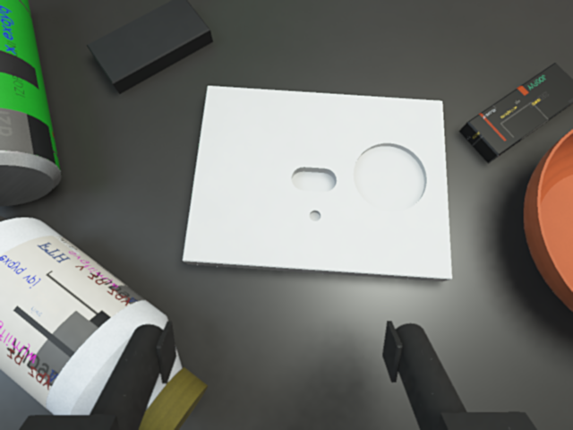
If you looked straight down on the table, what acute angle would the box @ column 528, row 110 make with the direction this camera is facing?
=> Roughly 53°.
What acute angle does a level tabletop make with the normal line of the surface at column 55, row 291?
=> Roughly 61°.
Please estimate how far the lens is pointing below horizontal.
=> Roughly 74°.
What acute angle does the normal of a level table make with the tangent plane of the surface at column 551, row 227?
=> Roughly 90°.
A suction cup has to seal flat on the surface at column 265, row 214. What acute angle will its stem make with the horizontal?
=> Roughly 90°.
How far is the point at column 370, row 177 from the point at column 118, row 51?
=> Roughly 7 inches.
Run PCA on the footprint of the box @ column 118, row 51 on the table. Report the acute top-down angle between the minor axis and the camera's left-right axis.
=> Roughly 52°.
